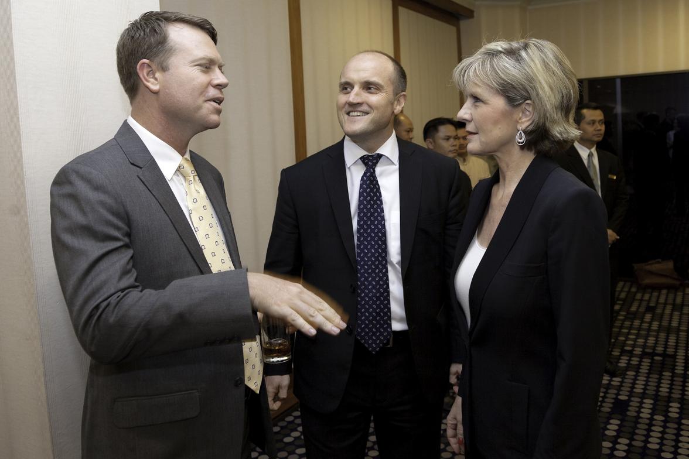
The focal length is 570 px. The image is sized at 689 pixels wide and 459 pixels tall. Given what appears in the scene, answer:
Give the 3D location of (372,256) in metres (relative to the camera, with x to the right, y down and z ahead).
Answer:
(0.09, 0.09, 1.89)

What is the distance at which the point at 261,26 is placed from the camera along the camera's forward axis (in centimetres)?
371

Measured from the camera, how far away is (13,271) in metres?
1.51

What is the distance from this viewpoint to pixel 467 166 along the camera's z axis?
4.79m

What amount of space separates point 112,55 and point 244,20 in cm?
210

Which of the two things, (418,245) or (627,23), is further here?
(627,23)

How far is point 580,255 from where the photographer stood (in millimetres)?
1321

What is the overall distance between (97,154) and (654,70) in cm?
703

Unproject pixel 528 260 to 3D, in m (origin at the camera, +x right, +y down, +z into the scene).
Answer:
(0.46, 0.08, 1.41)

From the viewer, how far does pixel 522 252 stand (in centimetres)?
142

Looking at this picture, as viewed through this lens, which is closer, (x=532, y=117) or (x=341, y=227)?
(x=532, y=117)

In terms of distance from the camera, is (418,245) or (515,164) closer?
(515,164)

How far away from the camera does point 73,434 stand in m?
1.56

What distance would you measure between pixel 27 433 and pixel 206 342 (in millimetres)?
767

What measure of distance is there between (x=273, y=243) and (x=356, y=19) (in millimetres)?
3429

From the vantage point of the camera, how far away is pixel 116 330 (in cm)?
114

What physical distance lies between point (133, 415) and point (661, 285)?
251 inches

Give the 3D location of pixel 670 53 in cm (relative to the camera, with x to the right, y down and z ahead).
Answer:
(379, -205, 659)

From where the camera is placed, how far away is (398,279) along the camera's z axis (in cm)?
192

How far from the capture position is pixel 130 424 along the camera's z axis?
1306mm

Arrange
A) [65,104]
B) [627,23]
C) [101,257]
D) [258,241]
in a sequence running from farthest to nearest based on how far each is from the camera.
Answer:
1. [627,23]
2. [258,241]
3. [65,104]
4. [101,257]

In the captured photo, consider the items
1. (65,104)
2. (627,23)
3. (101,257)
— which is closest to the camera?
(101,257)

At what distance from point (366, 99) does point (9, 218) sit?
1156 millimetres
